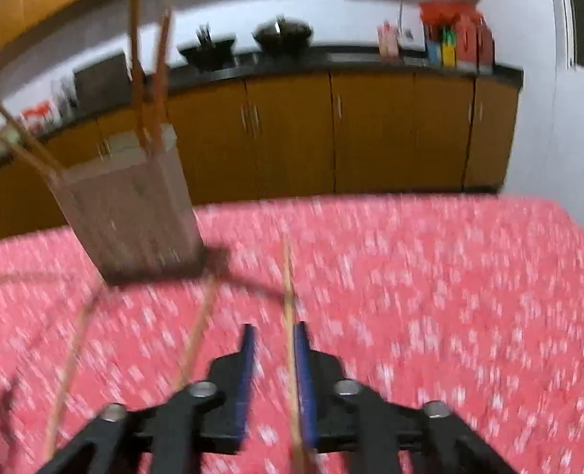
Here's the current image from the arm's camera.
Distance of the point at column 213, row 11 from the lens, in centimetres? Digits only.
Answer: 134.8
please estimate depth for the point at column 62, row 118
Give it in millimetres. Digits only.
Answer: 1330
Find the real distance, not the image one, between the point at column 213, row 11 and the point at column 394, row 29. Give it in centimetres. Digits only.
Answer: 109.4
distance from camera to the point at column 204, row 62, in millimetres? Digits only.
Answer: 1254
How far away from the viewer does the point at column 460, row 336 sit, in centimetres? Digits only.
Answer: 21.3
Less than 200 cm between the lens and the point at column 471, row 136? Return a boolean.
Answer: true
